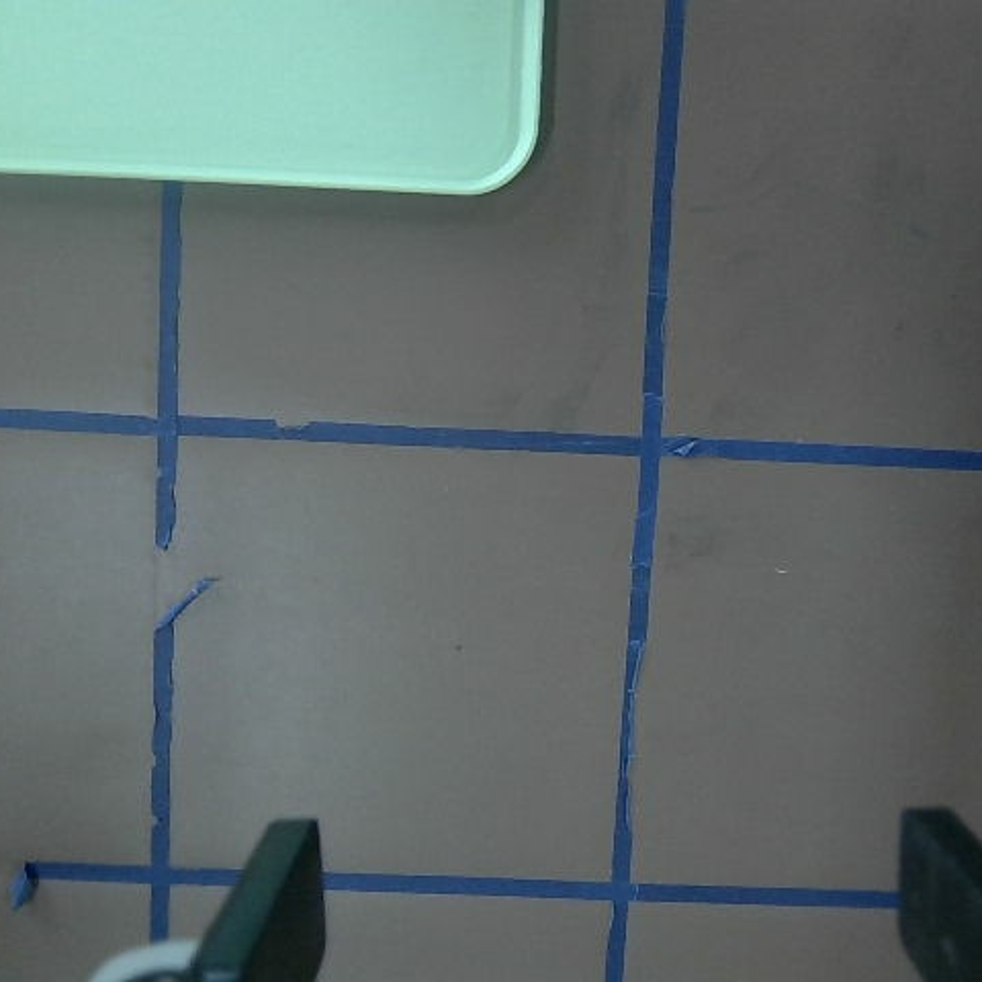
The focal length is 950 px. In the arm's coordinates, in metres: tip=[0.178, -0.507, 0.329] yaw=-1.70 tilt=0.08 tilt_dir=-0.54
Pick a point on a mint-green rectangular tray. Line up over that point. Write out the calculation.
Mint-green rectangular tray: at (322, 93)
Spot straight below the gripper: (544, 586)
Offset right in the image ≈ -0.102 m
Offset up in the image ≈ 0.245 m
Image right, in the arm's axes = (cos(yaw), sin(yaw)) = (cos(-1.70), sin(-1.70)) = (-0.129, -0.992)
Image up, in the arm's axes = (-sin(yaw), cos(yaw)) = (0.992, -0.129)
Move = offset right × image right + offset up × image up = -0.102 × (-0.129, -0.992) + 0.245 × (0.992, -0.129) = (0.256, 0.070) m
Goal = tip + move = (0.178, -0.507) + (0.256, 0.070) = (0.434, -0.437) m
Length of the move = √(0.256² + 0.070²) = 0.265 m
Lined up before moving (within 0.02 m)? 0.265 ≥ 0.02, so no
